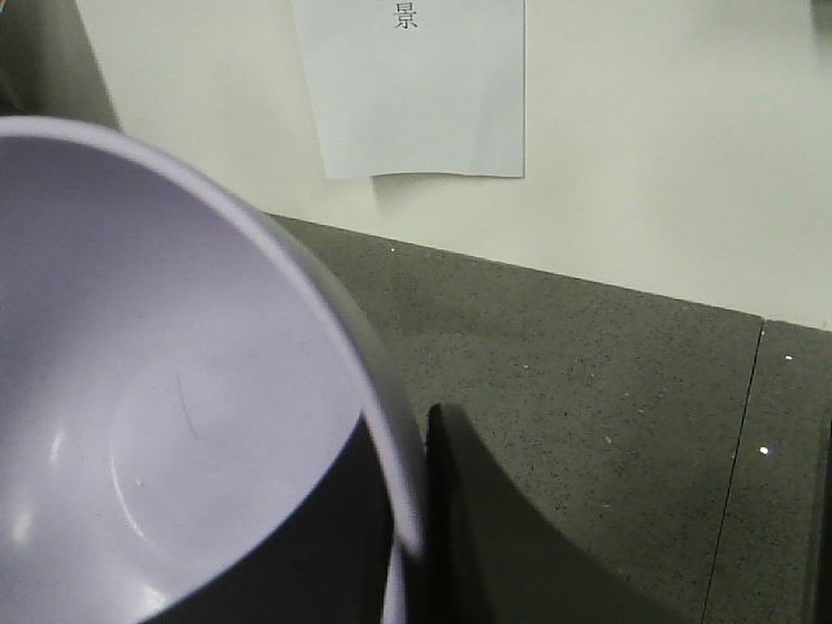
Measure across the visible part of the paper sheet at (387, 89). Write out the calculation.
Physical span: about 20.5 cm
Endpoints: (310, 89), (523, 89)
Span in pixels = 523 - 310 = 213 px
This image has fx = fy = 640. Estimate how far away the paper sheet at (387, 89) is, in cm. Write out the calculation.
Distance from the camera = focal length * physical span / span in pixels = 640 * 20.5 / 213 = 61.6 cm
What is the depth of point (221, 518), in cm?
15.0
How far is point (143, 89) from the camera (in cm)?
85.3
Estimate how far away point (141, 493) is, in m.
0.154
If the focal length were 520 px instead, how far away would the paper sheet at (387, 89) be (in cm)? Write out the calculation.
Distance from the camera = focal length * physical span / span in pixels = 520 * 20.5 / 213 = 50.0 cm
